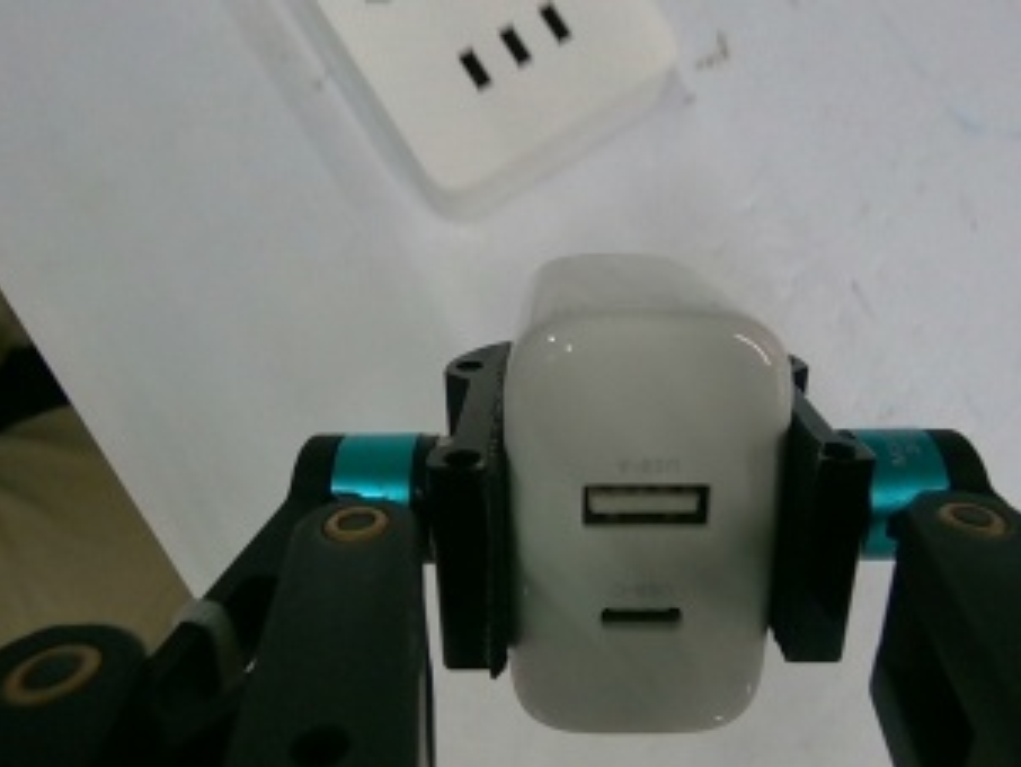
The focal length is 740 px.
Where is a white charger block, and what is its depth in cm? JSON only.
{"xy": [650, 390], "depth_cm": 8.4}
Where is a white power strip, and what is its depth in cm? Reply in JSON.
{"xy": [495, 82], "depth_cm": 21.6}
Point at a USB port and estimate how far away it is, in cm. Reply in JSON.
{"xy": [620, 505], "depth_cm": 8.7}
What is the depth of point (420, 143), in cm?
21.4
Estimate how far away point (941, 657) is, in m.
0.064
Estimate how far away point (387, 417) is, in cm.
23.6
